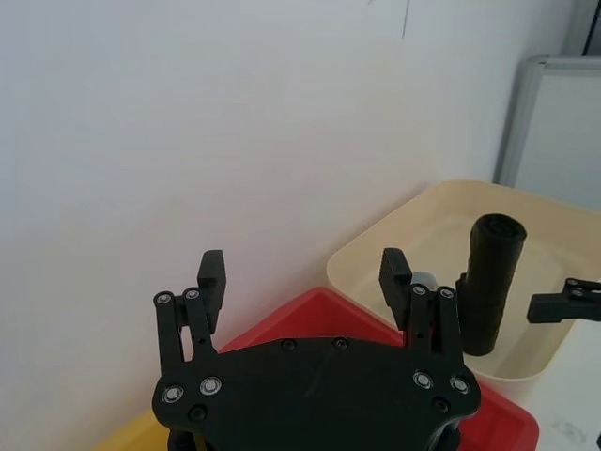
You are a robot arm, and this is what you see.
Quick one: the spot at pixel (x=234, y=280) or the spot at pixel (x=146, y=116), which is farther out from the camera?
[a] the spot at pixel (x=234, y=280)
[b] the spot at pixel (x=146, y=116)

[a]

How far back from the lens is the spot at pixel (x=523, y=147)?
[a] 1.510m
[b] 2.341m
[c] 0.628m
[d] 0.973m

[d]

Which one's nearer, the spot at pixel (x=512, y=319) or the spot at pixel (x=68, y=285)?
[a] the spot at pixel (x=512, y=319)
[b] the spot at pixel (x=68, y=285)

[b]

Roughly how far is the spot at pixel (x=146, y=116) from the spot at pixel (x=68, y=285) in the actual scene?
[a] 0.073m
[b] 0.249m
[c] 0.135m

[c]

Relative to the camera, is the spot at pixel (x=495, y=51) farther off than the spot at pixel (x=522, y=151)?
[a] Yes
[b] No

[b]

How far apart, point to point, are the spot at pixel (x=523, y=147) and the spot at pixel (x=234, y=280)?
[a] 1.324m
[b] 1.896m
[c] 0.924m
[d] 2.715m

[c]

